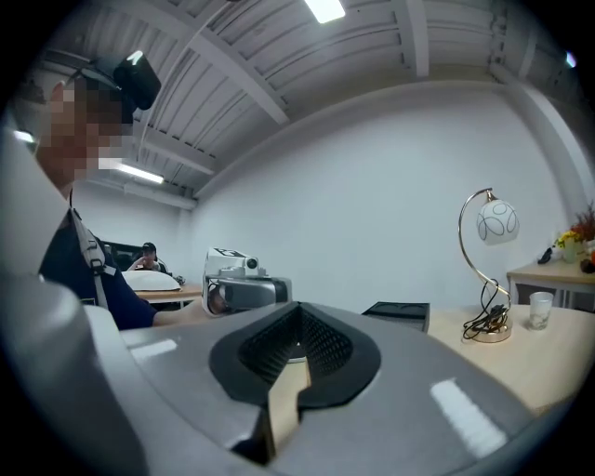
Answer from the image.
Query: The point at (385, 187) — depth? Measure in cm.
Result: about 94.7 centimetres
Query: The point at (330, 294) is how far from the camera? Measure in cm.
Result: about 108.0 centimetres
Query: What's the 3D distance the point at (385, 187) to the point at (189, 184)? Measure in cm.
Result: about 424.4 centimetres
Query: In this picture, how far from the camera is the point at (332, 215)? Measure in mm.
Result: about 1154 millimetres
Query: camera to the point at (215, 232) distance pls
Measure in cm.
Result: about 216.4 centimetres
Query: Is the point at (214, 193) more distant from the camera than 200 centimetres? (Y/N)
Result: Y
